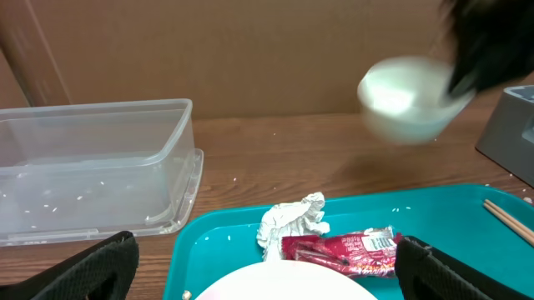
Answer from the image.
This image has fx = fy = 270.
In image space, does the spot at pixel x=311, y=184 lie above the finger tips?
Yes.
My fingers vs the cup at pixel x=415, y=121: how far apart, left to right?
16 cm right, more or less.
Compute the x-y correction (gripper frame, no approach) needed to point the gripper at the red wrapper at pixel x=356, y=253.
Move the gripper 9 cm right and 14 cm down.
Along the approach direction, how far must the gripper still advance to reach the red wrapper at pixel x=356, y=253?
About 13 cm along the axis.
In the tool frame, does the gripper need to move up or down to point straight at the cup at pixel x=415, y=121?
To aim directly at the cup at pixel x=415, y=121, the end effector must shift, in its own frame, down.
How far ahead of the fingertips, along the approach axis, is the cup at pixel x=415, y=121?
21 cm forward.
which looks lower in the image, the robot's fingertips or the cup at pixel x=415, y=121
In the image, the robot's fingertips appear lower than the cup at pixel x=415, y=121.
